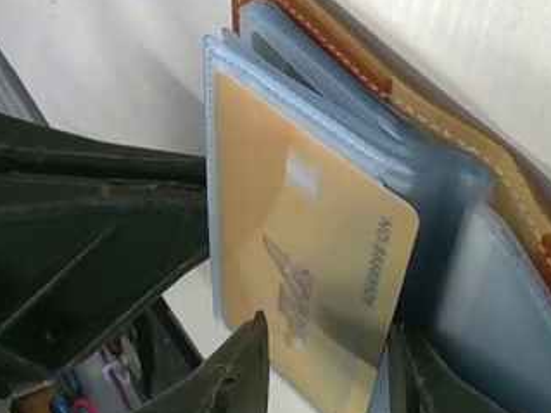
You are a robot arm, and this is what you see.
Prompt: Tell me the distance from the viewpoint to pixel column 68, row 61.
(A) 24.5 centimetres
(B) 53.3 centimetres
(C) 36.2 centimetres
(D) 78.6 centimetres
Response: (C) 36.2 centimetres

Prompt: Tell me the distance from the viewpoint to pixel column 410, row 227.
(A) 6.8 centimetres
(B) 18.6 centimetres
(C) 11.2 centimetres
Response: (C) 11.2 centimetres

Prompt: Tell me the distance from the viewpoint to pixel column 170, row 294.
(A) 22.2 centimetres
(B) 73.8 centimetres
(C) 49.5 centimetres
(D) 33.2 centimetres
Response: (D) 33.2 centimetres

Prompt: Tell me the distance from the viewpoint to pixel column 147, row 101.
(A) 11.8 centimetres
(B) 7.8 centimetres
(C) 26.9 centimetres
(D) 17.8 centimetres
Response: (C) 26.9 centimetres

